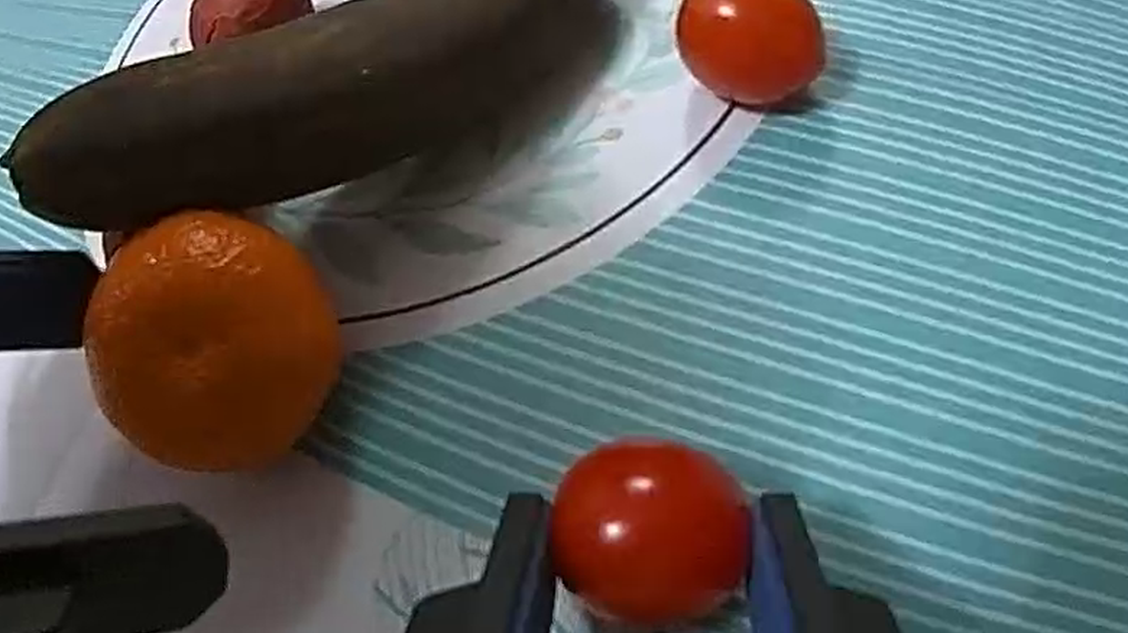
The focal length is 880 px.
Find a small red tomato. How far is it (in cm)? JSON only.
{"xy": [650, 532], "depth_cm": 10.9}
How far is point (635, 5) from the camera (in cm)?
20.2
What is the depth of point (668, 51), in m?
0.192
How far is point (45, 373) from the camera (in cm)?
17.0
